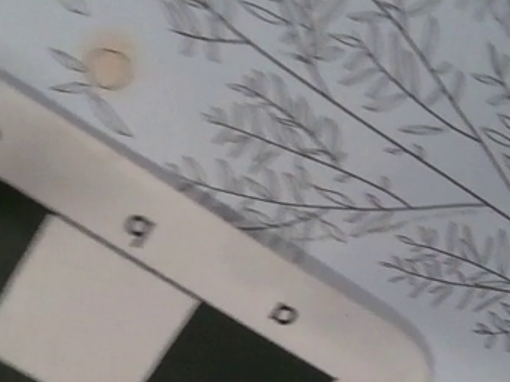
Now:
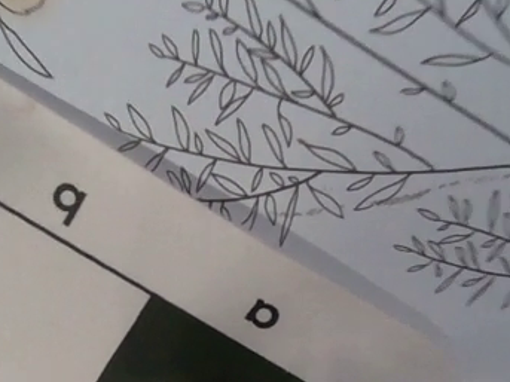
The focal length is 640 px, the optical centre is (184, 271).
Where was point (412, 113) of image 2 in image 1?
[394, 167]
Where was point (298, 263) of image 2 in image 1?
[310, 276]
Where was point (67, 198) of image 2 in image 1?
[137, 226]
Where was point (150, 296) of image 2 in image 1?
[198, 301]
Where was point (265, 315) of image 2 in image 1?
[285, 315]
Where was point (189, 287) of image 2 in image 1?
[227, 294]
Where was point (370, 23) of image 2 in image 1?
[365, 102]
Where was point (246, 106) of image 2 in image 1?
[274, 159]
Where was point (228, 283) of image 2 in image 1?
[257, 291]
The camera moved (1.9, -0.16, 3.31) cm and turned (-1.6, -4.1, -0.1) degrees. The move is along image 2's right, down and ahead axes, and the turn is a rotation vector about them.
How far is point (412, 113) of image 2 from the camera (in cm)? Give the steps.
Match in image 1: (394, 167)
Lens distortion: small
With the camera's turn undone = (394, 167) rotated by (1.6, 4.1, 0.1) degrees = (447, 146)
Parallax in x = 447 - 412 = 35 px
Pixels from centre = 447 - 184 = 263 px
Depth = (focal length * move right - pixels from centre * move ahead) / parallax = (640 * 1.9 - 263 * 3.31) / 35 = (1216 - 870.53) / 35 = 345.47 / 35 = 9.9 cm
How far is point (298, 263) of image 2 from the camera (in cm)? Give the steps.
Match in image 1: (310, 276)
Lens distortion: small
With the camera's turn undone = (310, 276) rotated by (1.6, 4.1, 0.1) degrees = (358, 258)
Parallax in x = 358 - 298 = 60 px
Pixels from centre = 358 - 184 = 174 px
Depth = (focal length * move right - pixels from centre * move ahead) / parallax = (640 * 1.9 - 174 * 3.31) / 60 = (1216 - 575.94) / 60 = 640.06 / 60 = 10.7 cm
